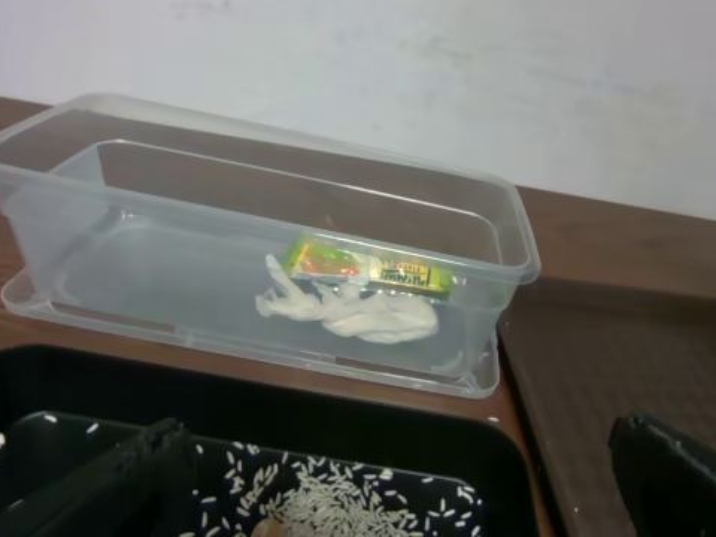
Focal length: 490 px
how far apart the rice at <351, 500> and the black tray at <217, 403>
[a] 3.9 centimeters
[b] 8.3 centimeters
[b]
Report the point-to-point distance between the point at <622, 251> and the tub at <261, 164>.
[a] 55.8 centimeters
[b] 39.2 centimeters
[b]
Range to the tub at <261, 164>?
[a] 38.1 centimeters
[b] 75.8 centimeters
[a]
Is it the case that the rice at <351, 500> is closer to the camera than the point at <490, 102>?
[a] No
[b] Yes
[b]
